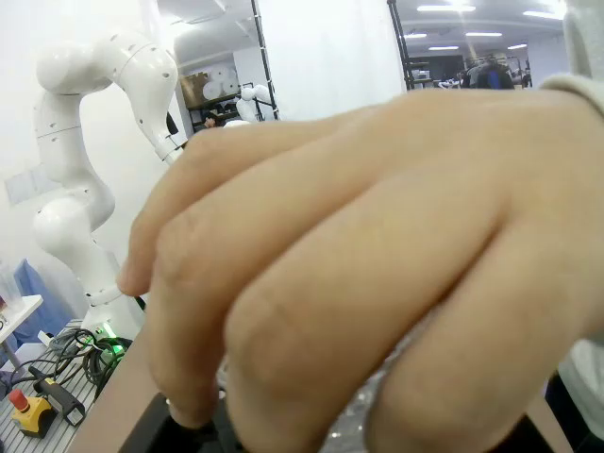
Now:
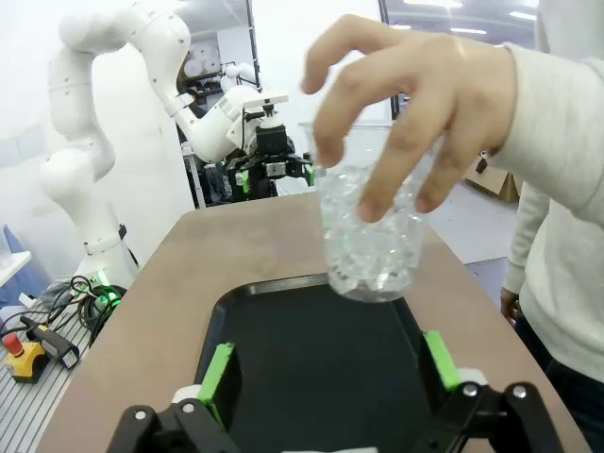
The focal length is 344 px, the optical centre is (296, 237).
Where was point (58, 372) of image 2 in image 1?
[64, 428]
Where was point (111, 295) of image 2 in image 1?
[116, 349]
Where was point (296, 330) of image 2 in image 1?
hidden
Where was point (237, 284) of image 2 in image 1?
hidden
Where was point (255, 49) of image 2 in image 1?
[268, 70]
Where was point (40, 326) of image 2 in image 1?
[47, 378]
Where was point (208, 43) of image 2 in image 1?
[224, 65]
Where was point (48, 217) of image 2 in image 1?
hidden
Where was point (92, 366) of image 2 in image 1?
[86, 440]
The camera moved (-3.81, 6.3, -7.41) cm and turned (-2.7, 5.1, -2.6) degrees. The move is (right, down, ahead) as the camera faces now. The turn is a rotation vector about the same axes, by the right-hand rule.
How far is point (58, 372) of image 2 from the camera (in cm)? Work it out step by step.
Match in image 1: (64, 428)
Lens distortion: too large to triangulate
Estimated depth ≈ 54.7 cm
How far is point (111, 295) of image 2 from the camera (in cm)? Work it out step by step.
Match in image 1: (116, 349)
Lens distortion: too large to triangulate
Estimated depth ≈ 73.3 cm
